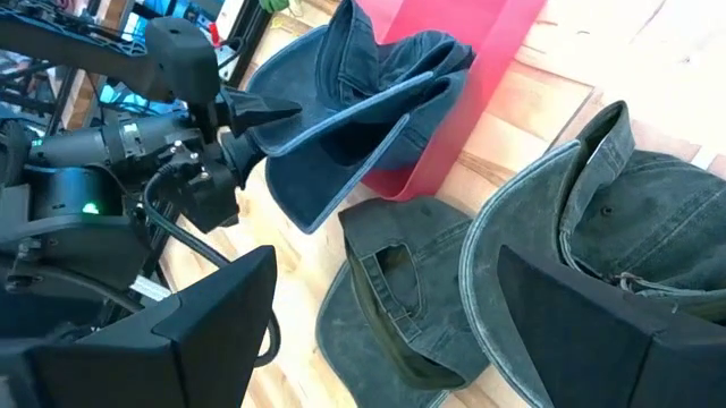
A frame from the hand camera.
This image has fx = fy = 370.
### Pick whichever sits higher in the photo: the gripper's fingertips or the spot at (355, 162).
the spot at (355, 162)

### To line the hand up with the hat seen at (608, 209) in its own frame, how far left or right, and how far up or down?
6.7 in right, 1.6 in down

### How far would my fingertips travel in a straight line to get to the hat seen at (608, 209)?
9.2 in

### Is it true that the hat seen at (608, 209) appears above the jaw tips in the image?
yes

